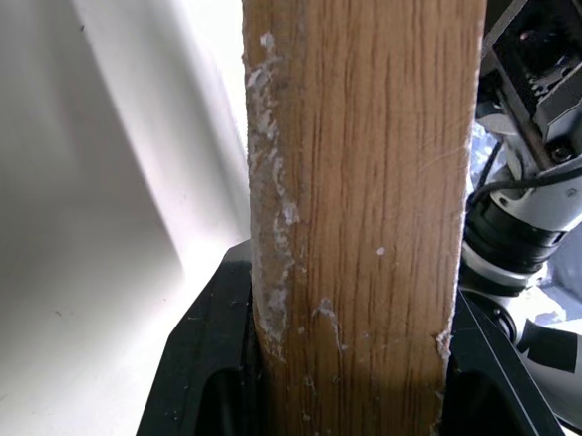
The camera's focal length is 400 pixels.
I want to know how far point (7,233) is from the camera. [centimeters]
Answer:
about 9.8 centimeters
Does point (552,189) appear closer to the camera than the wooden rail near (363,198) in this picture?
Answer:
no
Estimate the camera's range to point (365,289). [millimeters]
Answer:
about 59 millimeters
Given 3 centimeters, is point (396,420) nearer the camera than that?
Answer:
no
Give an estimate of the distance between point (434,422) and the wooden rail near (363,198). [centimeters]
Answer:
about 3.8 centimeters
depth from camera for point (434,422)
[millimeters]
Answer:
about 63 millimeters
